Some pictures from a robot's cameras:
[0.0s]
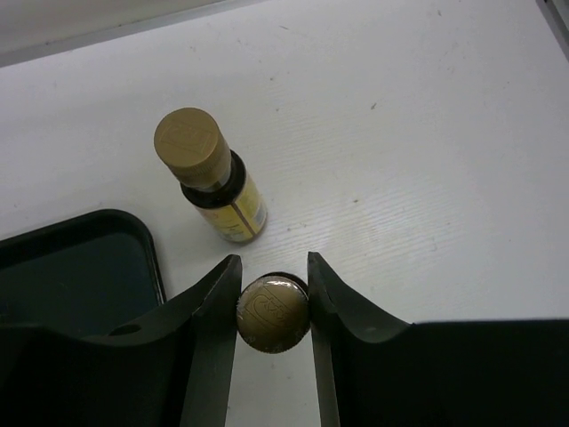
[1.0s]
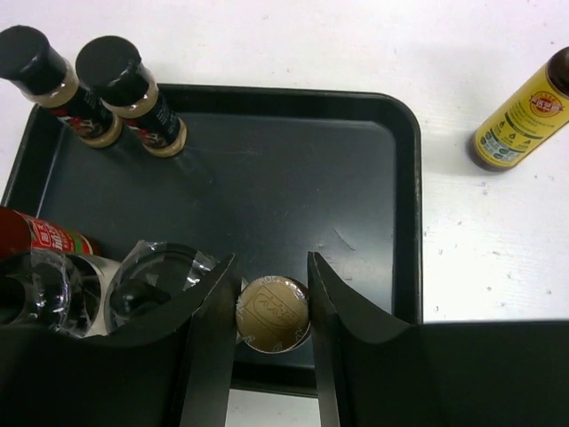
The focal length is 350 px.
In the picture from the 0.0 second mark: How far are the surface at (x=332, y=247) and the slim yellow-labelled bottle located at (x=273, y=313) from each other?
16.6cm
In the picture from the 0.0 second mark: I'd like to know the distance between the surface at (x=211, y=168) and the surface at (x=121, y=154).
19.6cm
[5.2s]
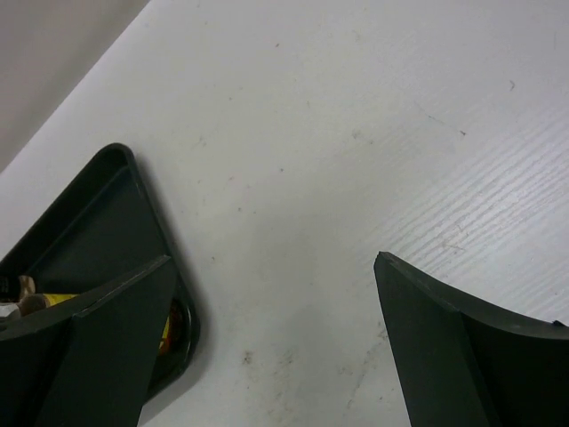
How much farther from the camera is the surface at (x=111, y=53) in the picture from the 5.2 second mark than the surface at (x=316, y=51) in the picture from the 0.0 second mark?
11.1cm
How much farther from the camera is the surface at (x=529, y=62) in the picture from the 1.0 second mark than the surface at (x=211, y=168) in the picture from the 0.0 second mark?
17.1cm
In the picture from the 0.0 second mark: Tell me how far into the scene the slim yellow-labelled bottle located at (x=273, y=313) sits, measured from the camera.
12.4cm
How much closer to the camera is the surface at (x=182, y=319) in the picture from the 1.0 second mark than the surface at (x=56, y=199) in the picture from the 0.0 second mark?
22.0cm
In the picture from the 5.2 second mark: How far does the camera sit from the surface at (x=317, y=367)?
21.4cm
